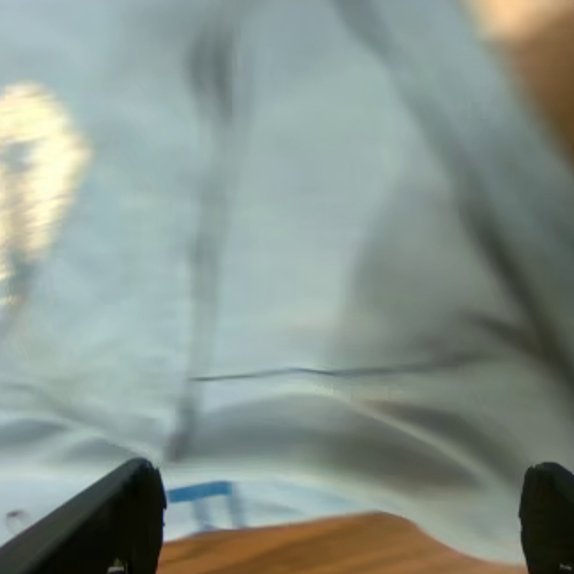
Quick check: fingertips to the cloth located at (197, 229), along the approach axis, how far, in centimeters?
The cloth located at (197, 229): 10.3 centimeters.
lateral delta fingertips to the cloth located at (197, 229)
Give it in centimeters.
4.6 centimeters to the left, approximately.
